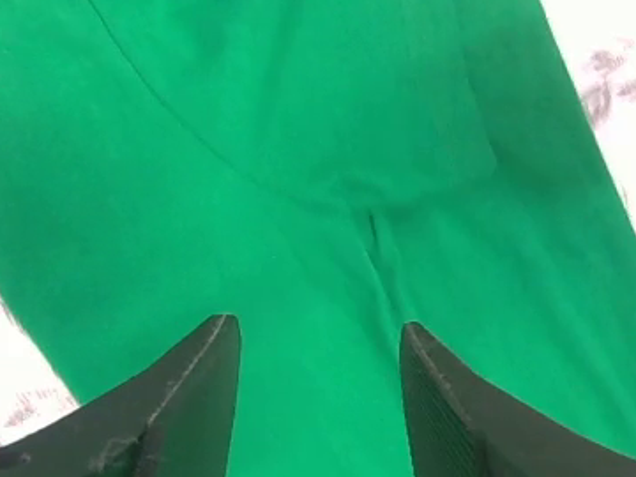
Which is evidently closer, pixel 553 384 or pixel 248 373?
pixel 248 373

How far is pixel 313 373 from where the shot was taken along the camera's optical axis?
26.0cm

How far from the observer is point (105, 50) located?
22.5cm

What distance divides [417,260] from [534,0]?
0.115 m

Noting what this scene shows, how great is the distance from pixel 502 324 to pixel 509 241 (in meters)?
0.035

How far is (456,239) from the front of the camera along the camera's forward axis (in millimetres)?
272

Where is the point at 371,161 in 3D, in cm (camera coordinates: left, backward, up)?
(-2.0, -25.5, 2.8)

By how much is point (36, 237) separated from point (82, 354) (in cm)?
4.3

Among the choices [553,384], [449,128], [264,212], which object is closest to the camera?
[264,212]

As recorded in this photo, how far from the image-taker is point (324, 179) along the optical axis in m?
0.250

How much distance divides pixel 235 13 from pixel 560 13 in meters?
0.138

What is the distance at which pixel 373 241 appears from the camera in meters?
0.260

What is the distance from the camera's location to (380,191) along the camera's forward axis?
0.258 m

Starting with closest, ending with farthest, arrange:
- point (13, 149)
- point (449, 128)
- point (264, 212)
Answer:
point (13, 149) → point (264, 212) → point (449, 128)

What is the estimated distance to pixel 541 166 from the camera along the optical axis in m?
0.284

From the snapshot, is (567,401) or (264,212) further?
(567,401)

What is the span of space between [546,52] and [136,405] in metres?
0.243

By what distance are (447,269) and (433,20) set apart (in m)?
0.095

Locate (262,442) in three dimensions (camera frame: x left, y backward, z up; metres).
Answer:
(0.021, -0.257, -0.076)

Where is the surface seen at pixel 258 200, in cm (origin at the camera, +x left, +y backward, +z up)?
(2.1, -24.5, 1.3)

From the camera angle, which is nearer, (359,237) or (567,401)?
(359,237)

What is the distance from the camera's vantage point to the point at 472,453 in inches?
3.06

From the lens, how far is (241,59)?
9.28 inches
